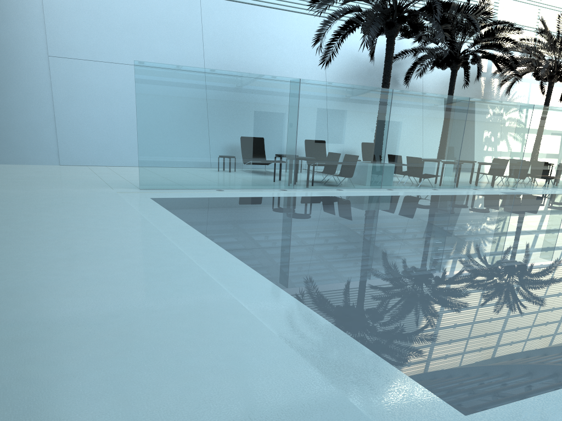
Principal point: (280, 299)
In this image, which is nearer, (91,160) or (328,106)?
(328,106)

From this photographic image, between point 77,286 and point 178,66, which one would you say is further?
point 178,66

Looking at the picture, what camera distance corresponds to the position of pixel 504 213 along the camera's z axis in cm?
1069

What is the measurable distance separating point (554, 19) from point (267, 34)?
16.5 metres

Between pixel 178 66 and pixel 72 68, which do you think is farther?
pixel 72 68

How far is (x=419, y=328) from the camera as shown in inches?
157

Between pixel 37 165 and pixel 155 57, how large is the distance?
5354mm

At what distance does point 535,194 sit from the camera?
49.2ft

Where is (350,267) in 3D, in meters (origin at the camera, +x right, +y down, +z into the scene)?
(0.82, -0.38, 5.69)

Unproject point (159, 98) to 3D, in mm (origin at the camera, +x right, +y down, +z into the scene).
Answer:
(-2630, -4375, 10401)

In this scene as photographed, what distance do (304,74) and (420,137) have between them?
7.06 metres

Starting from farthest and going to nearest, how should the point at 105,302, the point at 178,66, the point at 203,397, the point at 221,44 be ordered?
the point at 221,44
the point at 178,66
the point at 105,302
the point at 203,397

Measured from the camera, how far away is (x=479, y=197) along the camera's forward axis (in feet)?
44.0

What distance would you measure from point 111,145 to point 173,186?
20.2 feet

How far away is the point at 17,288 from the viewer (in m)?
4.25

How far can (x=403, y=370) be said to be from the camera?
3242 mm

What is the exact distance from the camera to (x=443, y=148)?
46.8 feet

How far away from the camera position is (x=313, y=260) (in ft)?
19.4

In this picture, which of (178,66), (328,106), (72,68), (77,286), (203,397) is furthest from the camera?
(72,68)

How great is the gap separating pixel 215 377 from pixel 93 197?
301 inches

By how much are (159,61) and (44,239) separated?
12663 mm

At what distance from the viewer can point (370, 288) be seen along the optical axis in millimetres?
4955

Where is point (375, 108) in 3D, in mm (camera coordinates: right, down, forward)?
(2538, -5115, 12825)
